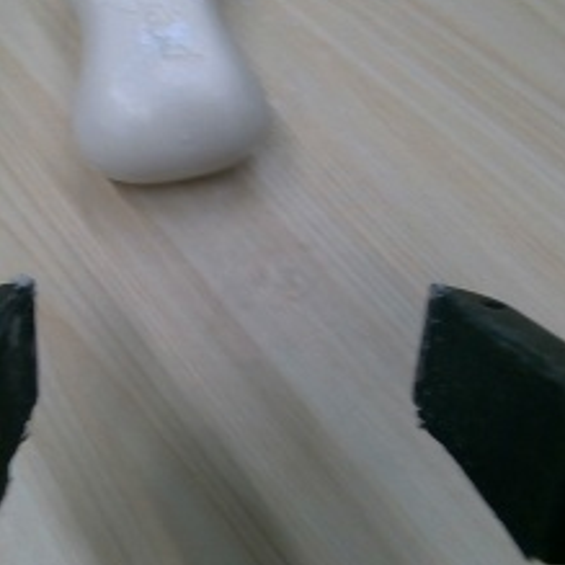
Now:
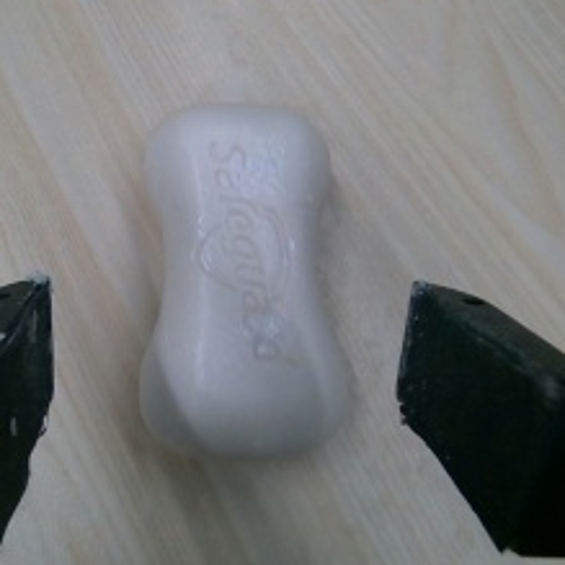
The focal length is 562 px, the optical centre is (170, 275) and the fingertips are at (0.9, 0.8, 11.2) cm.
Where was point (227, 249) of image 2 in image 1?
out of view
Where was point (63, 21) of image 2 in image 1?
out of view
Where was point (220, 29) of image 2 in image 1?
out of view
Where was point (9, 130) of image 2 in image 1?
out of view
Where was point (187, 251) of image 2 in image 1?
out of view
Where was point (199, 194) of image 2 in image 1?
out of view
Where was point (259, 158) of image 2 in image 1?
out of view
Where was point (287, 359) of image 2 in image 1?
[195, 55]
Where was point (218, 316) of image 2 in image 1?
[126, 35]
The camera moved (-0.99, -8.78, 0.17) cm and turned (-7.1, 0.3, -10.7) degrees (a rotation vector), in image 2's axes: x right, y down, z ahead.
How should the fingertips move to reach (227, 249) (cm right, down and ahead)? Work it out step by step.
In image 1: out of view, so can't triangulate
Estimated depth ≈ 13.4 cm
Right of the camera = (x − centre x) × depth / focal length = (227 − 170) × 13.4 / 562 = 1.4 cm
Down from the camera = (y − centre y) × depth / focal length = (249 − 275) × 13.4 / 562 = -0.6 cm
From the fingertips = (right, down, depth) − fingertips = (1.4, -0.6, 13.4) − (0.9, 0.8, 11.2) = (0.5, -1.4, 2.2) cm
If I closed now, would that point be between the fingertips? no
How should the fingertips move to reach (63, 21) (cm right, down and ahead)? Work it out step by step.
In image 1: out of view, so can't triangulate
Estimated depth ≈ 18.1 cm
Right of the camera = (x − centre x) × depth / focal length = (63 − 170) × 18.1 / 562 = -3.4 cm
Down from the camera = (y − centre y) × depth / focal length = (21 − 275) × 18.1 / 562 = -8.2 cm
From the fingertips = (right, down, depth) − fingertips = (-3.4, -8.2, 18.1) − (0.9, 0.8, 11.2) = (-4.3, -9.0, 6.9) cm
If I closed now, would that point be between the fingertips? no
